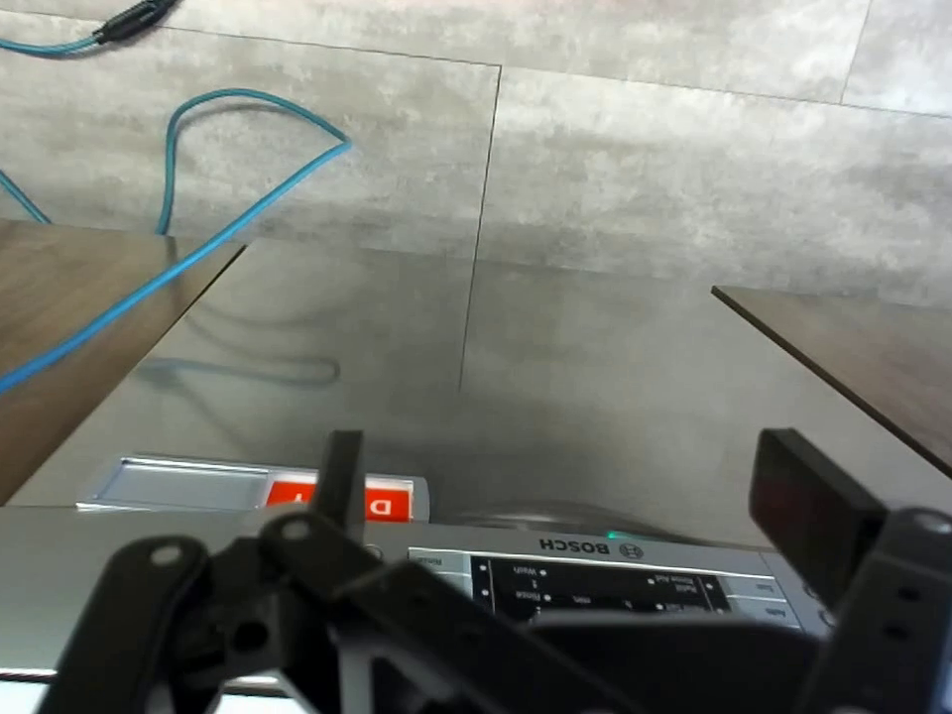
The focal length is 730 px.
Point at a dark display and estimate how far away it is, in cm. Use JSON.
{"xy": [522, 588], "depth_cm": 34.2}
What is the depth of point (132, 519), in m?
0.36
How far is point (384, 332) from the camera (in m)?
0.67
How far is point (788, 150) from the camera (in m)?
0.99
